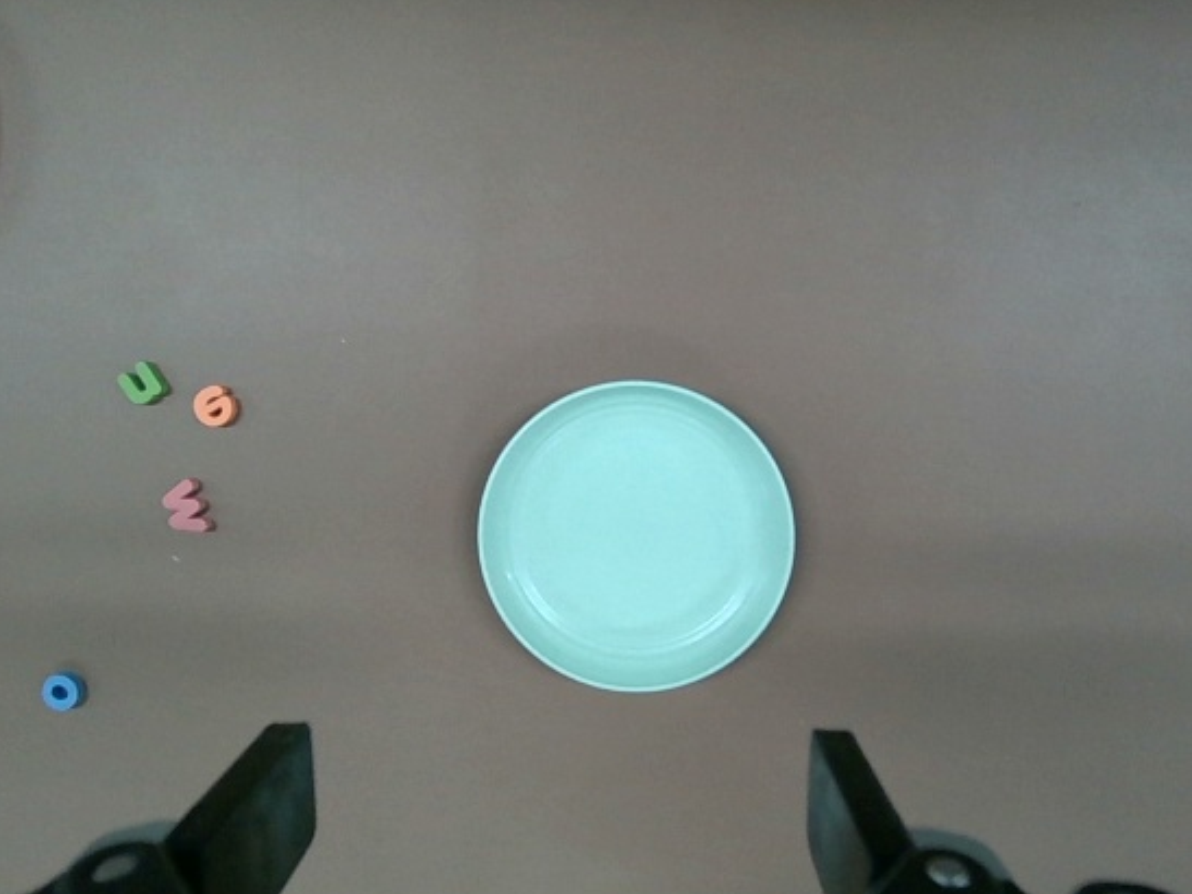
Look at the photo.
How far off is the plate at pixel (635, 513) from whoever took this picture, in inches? About 21.4 in.
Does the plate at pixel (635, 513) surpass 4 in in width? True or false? True
